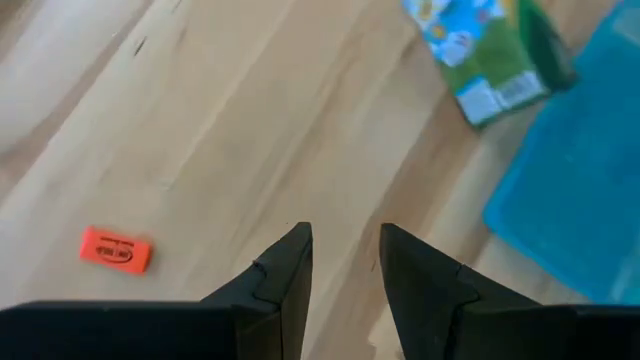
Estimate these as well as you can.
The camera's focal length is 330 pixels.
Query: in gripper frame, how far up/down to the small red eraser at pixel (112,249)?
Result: 6.5 centimeters down
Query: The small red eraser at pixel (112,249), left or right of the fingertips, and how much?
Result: 15.7 centimeters left
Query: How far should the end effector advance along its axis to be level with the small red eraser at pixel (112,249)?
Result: Approximately 9.8 centimeters
